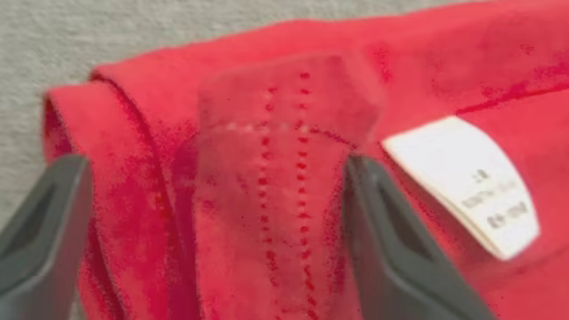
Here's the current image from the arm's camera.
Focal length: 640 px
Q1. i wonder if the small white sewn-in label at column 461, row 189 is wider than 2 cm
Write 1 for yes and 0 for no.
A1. 1

